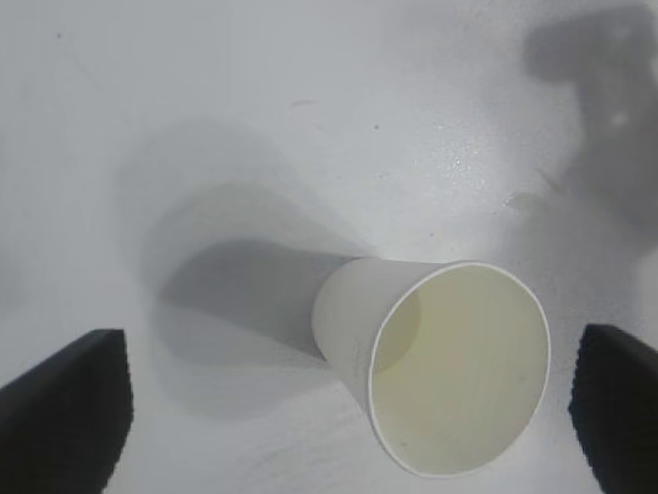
**Given pixel (337, 42) and pixel (594, 111), return the one farther from the camera.**
pixel (594, 111)

**Need depth of pixel (436, 79) from the camera. I need it in inches. Say it as you would aloud.**
eleven inches

**What's the distance to pixel (311, 478) from the camera position? I need it in inches. Say it as you would aloud.**
eleven inches

**Please tell me the depth of pixel (522, 192) as seen from the camera. I need it in inches. Say it as you would aloud.**
twelve inches

